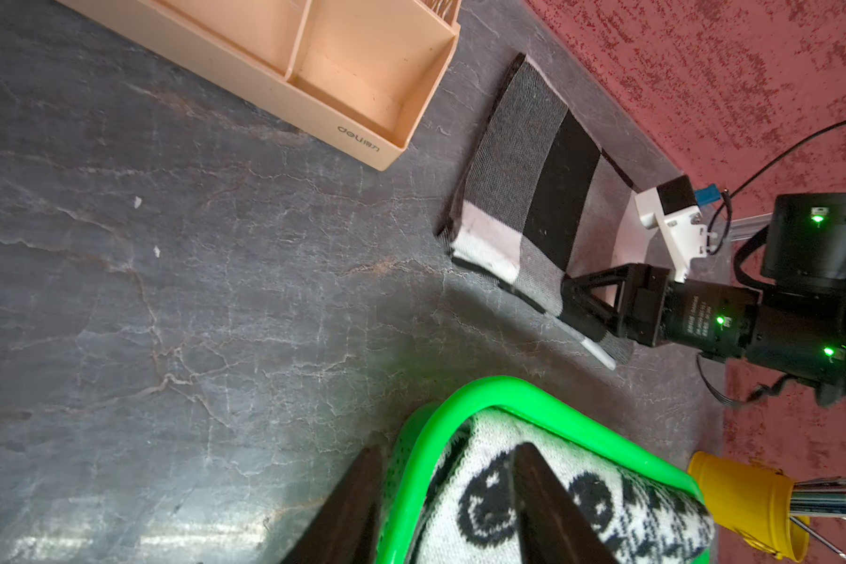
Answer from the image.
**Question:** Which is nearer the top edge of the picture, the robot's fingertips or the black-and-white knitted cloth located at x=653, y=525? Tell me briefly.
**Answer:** The robot's fingertips are nearer the top of the picture than the black-and-white knitted cloth located at x=653, y=525.

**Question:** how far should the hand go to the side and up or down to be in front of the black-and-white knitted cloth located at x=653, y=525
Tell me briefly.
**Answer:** 18.0 cm to the right and 21.7 cm down.

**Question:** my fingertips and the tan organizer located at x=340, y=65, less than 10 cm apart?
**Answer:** no

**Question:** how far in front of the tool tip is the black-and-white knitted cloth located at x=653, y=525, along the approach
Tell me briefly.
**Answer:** 9.3 cm along the approach axis.

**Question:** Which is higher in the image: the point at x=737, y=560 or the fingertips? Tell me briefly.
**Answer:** In the image, the fingertips appear higher than the point at x=737, y=560.

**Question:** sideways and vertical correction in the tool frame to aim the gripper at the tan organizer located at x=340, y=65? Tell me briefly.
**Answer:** Move 8.5 cm to the left and 11.7 cm up.

